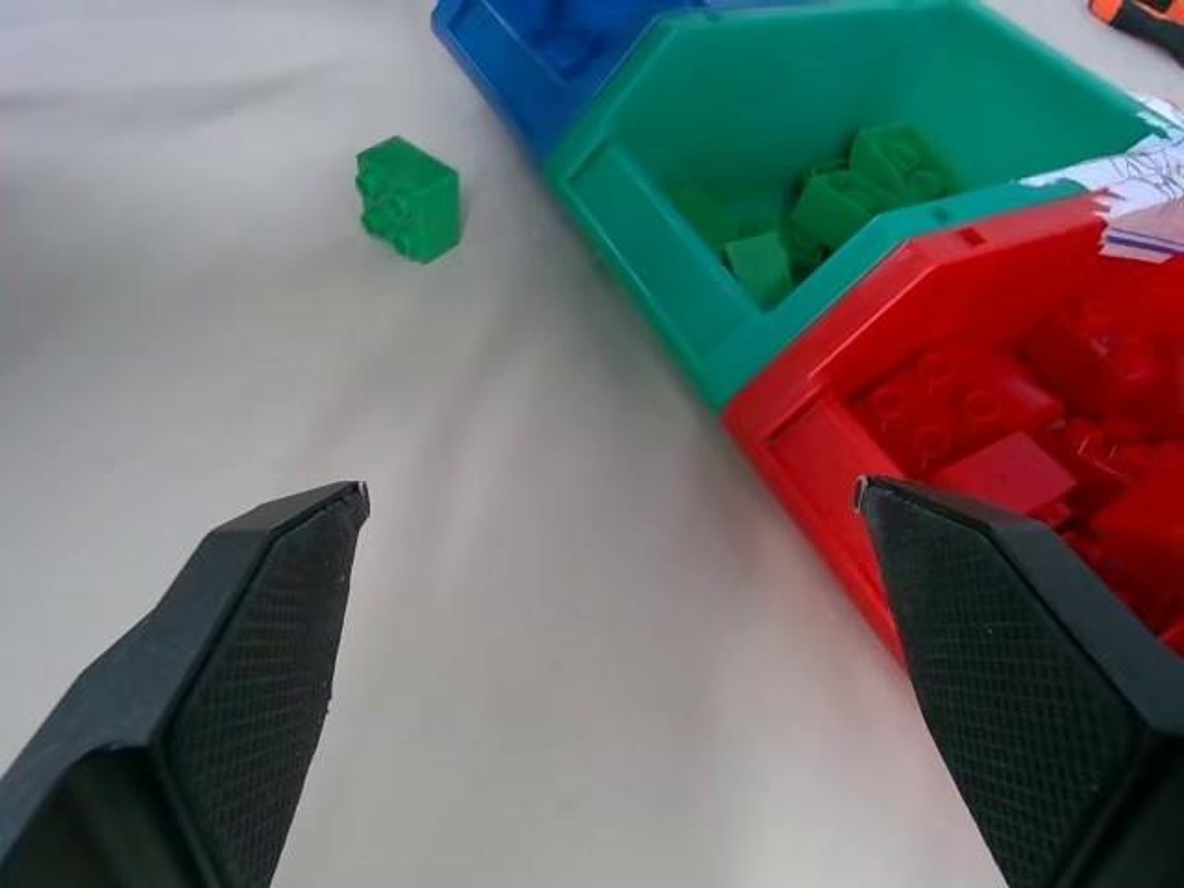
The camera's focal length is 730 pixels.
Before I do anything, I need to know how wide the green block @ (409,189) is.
It's about 3.9 cm across.
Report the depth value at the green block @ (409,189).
It's about 23.8 cm away.
